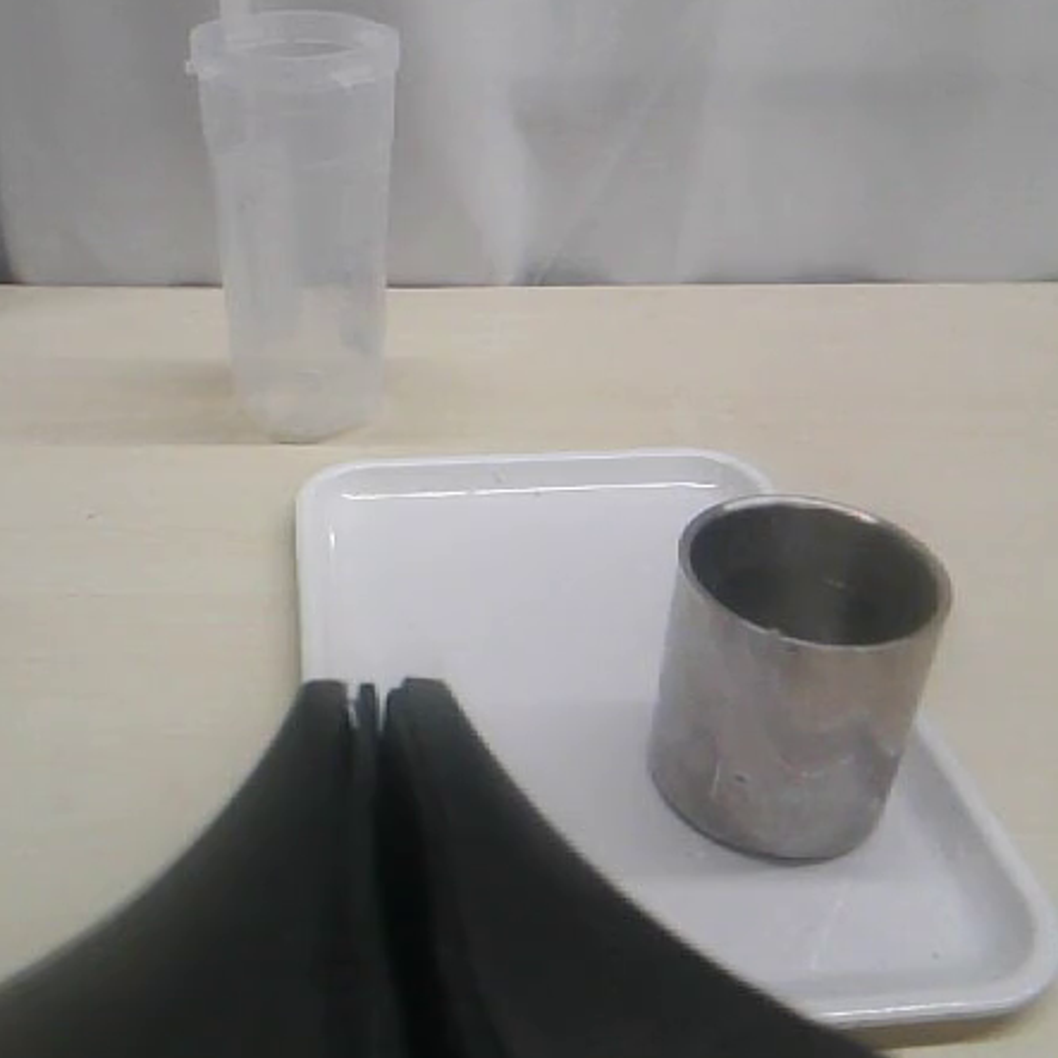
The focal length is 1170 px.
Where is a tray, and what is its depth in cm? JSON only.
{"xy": [490, 586], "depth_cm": 44.7}
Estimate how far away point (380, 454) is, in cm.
52.4
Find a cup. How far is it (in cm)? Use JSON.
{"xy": [801, 674], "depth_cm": 31.3}
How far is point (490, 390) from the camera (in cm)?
57.4
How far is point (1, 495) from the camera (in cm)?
49.6
